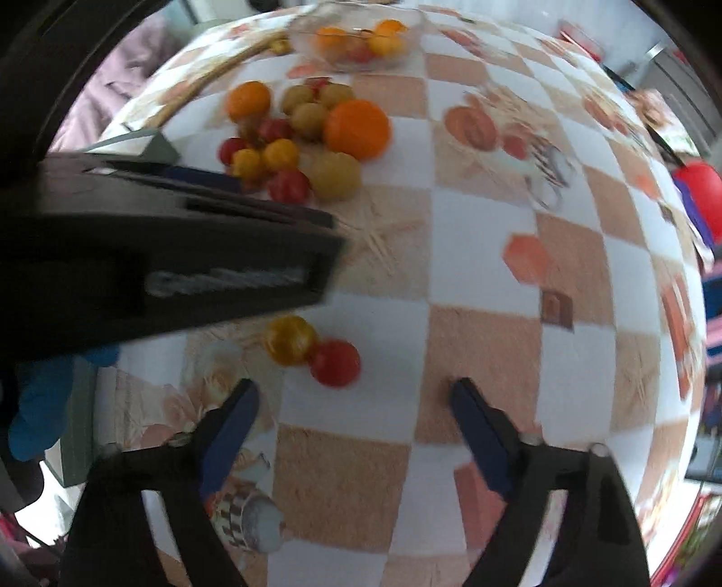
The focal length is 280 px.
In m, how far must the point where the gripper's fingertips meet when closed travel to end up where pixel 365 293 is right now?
0.044

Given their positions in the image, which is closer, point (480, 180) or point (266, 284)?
point (266, 284)

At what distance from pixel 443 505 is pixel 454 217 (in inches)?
5.85

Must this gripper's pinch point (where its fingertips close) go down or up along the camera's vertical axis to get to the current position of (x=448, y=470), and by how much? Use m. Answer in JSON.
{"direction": "down", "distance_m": 0.040}

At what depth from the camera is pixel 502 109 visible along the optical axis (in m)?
0.157

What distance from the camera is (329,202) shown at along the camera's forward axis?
14.6 cm

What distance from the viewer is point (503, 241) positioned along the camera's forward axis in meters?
0.132

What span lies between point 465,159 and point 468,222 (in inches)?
1.90

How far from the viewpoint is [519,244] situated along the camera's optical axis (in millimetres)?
131

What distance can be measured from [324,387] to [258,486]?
0.066m

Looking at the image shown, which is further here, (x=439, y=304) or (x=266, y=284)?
(x=439, y=304)

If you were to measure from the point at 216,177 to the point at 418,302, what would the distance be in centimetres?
12.6

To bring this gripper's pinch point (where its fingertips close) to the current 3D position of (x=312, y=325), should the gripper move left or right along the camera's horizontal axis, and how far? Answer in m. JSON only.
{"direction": "left", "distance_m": 0.021}

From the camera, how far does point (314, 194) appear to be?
147mm

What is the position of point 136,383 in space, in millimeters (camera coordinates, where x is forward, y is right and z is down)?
(133, -139, 48)

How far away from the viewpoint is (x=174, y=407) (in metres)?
0.128

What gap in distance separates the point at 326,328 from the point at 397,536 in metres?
0.113

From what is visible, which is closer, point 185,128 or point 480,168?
point 480,168

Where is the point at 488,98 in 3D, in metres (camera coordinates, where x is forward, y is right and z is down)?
(0.160, 0.111, -0.174)

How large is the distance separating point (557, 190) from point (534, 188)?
0.84 inches

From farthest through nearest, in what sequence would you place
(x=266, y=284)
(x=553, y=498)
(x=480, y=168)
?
(x=480, y=168) → (x=553, y=498) → (x=266, y=284)

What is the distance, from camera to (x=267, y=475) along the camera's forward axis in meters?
0.117

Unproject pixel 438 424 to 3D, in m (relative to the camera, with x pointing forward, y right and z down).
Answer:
(0.116, 0.039, 0.053)

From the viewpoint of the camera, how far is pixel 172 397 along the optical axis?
129 millimetres

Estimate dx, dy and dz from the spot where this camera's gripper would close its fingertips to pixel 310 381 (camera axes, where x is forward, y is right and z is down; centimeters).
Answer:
(-0.4, -2.1, -0.3)

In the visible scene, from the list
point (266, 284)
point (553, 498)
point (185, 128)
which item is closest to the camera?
point (266, 284)

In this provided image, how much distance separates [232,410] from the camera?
0.086m
